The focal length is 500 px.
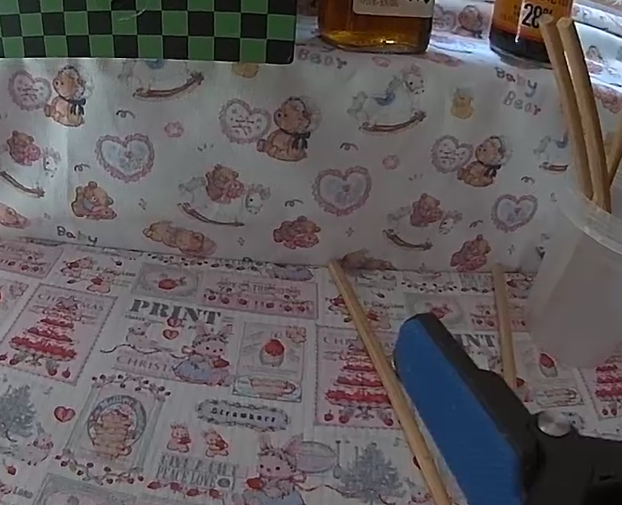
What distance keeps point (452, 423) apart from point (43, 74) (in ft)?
0.909

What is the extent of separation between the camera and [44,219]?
0.986 ft

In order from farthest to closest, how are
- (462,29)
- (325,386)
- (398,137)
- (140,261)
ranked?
(462,29) > (140,261) > (398,137) > (325,386)

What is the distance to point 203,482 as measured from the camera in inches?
7.98

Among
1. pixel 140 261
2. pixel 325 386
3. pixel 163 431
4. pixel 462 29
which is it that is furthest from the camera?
pixel 462 29

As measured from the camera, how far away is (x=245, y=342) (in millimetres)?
279

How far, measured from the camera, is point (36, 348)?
243 mm

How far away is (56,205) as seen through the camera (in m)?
0.294

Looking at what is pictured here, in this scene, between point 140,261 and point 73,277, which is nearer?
point 73,277

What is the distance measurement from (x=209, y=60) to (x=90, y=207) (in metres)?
0.130

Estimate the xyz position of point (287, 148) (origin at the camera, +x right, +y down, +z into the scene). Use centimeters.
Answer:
(-1.3, -6.1, 28.5)

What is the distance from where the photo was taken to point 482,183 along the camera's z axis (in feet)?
1.044

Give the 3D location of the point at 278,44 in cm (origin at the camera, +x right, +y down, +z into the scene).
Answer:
(-1.4, -10.3, 23.2)

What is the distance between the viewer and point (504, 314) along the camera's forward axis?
1.062 ft

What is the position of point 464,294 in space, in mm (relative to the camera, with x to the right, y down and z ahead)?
(110, 32, 341)

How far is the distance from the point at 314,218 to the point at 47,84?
0.186m

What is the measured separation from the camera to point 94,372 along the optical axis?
239 mm

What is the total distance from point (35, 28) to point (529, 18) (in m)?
0.314

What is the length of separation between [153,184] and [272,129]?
0.081m

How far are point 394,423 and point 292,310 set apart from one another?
98 mm

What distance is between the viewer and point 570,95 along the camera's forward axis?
0.681ft

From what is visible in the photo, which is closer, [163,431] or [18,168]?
[163,431]
